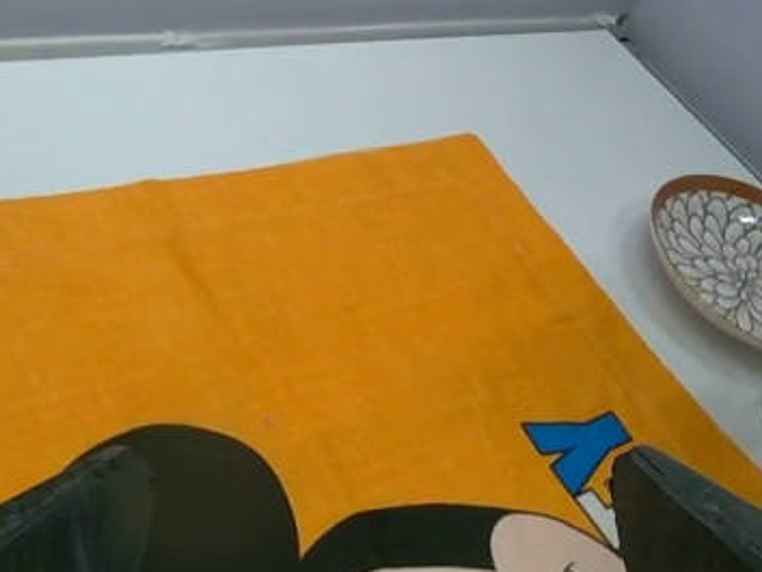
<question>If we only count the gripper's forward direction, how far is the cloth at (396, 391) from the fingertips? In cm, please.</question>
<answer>23.7 centimetres</answer>
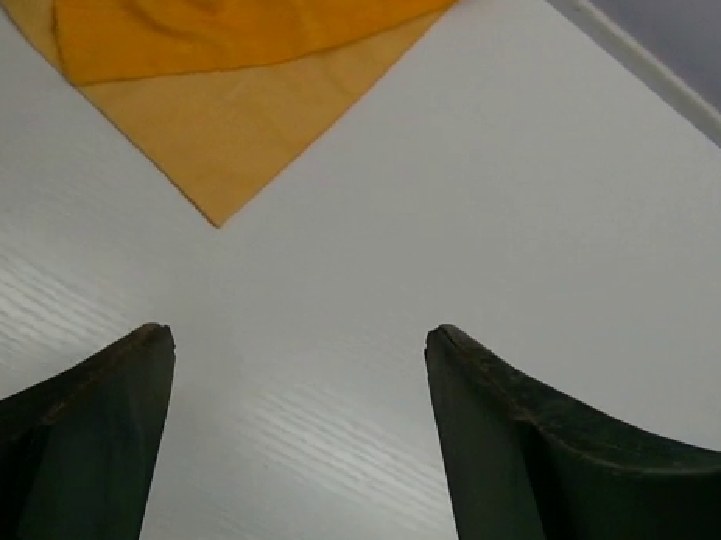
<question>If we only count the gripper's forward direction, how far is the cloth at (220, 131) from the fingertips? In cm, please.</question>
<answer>17.1 centimetres</answer>
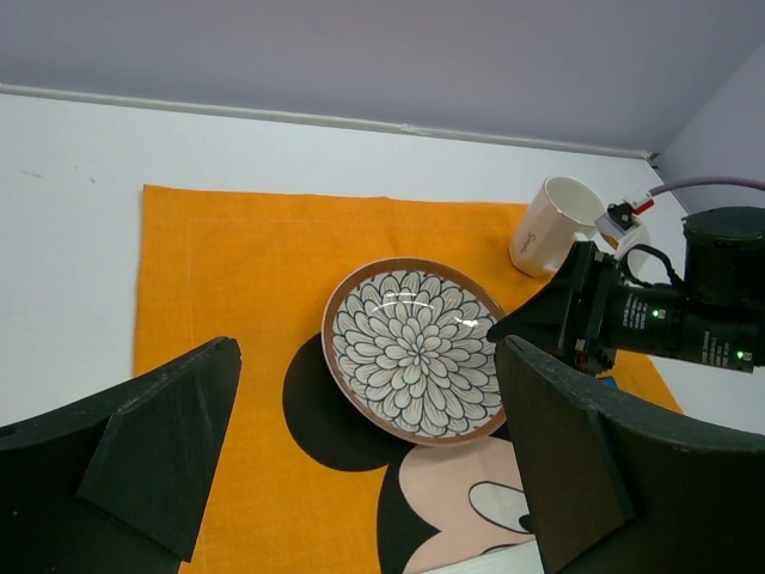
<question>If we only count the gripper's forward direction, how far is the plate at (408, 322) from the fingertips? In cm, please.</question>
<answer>20.7 centimetres</answer>
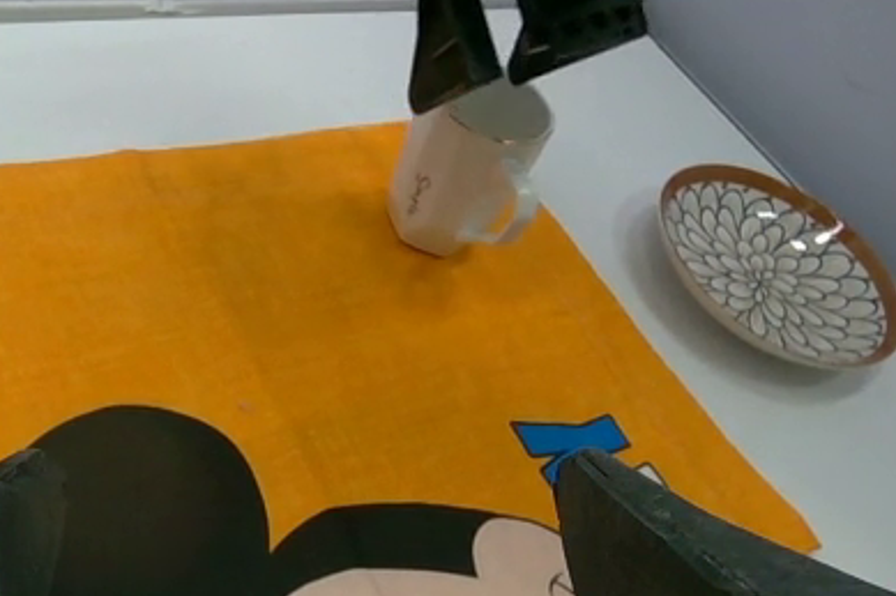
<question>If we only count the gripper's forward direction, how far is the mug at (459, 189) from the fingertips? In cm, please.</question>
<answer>35.0 centimetres</answer>
